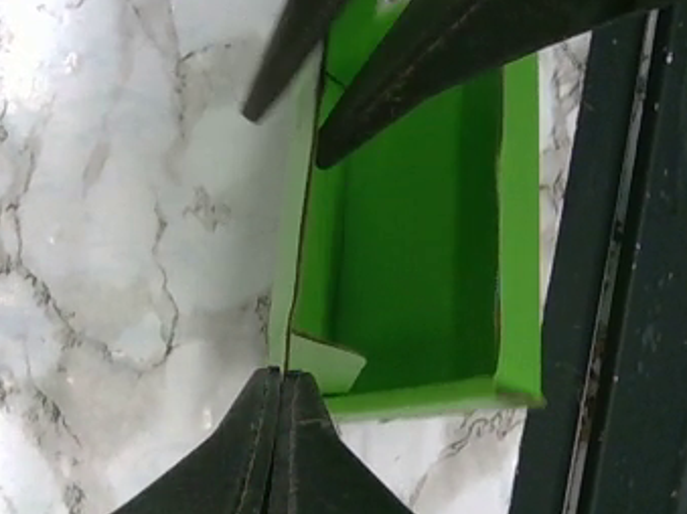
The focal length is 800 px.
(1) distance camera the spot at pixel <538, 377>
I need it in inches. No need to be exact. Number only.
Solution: 8
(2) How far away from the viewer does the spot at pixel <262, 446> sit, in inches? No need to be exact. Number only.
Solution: 4
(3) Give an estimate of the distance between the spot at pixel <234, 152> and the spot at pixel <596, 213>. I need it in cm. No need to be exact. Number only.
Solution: 16
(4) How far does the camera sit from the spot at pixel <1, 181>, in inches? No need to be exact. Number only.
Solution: 10
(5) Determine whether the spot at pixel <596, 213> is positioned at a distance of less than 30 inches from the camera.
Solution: Yes
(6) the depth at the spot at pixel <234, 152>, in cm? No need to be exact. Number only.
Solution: 29
